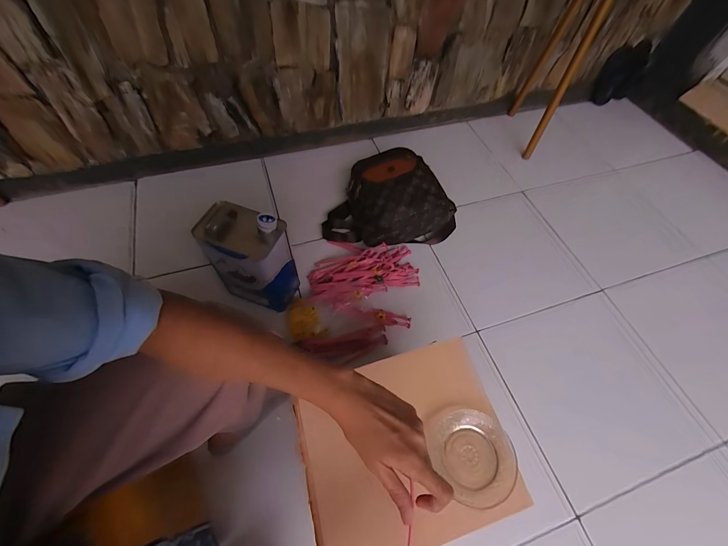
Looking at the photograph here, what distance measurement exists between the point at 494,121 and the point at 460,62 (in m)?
0.274

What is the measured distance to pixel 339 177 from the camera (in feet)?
3.758

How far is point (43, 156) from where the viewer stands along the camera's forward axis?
33.29 inches

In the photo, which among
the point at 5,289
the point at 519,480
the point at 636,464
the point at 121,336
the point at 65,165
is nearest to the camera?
the point at 5,289

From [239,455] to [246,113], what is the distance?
882mm

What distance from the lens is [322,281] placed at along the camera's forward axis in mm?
814

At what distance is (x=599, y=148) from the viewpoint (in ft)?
3.879

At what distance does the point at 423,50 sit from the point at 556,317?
85.5 cm

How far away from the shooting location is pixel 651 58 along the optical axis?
1.199m

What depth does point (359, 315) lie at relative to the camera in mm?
782

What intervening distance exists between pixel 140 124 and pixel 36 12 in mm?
262

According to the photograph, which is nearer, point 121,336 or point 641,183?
point 121,336

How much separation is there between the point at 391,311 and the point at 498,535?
1.564 ft

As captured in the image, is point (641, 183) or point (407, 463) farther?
point (641, 183)

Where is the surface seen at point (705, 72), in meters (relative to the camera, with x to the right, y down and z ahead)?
(1.194, -0.701, 1.131)

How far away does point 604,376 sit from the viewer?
79.3 centimetres

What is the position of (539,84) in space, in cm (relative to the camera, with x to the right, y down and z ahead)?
(64.6, -69.2, 119.0)

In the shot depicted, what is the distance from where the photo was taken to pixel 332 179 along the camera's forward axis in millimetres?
1144

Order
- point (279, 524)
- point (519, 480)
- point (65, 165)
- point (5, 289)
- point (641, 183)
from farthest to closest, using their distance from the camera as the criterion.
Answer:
point (641, 183) > point (65, 165) > point (279, 524) > point (519, 480) > point (5, 289)

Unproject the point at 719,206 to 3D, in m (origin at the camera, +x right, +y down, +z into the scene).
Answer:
(1.138, -0.214, 1.036)

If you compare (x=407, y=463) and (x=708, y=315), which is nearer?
(x=407, y=463)

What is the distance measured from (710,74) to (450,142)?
91.0 cm

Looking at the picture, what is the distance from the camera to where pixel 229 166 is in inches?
40.39
